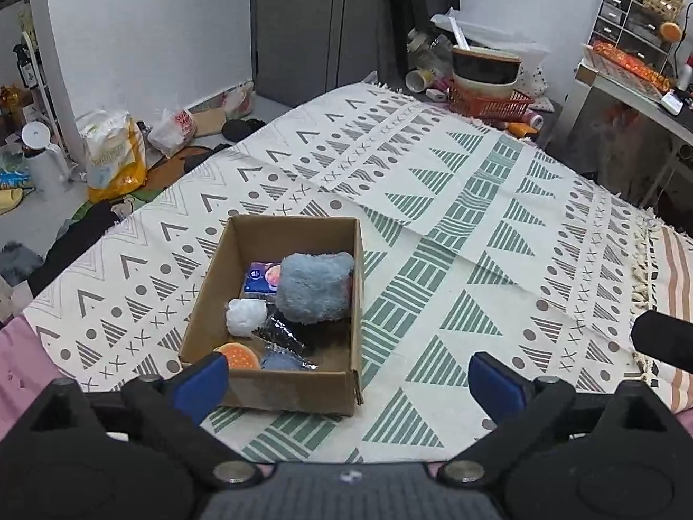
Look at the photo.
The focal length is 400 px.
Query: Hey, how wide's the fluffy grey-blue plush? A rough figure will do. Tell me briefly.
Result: It's about 69 mm across.
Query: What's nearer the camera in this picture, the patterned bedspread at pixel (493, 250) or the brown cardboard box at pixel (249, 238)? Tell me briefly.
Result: Pretty sure it's the brown cardboard box.
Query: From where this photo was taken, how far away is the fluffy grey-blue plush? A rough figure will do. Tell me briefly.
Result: Maybe 359 mm.
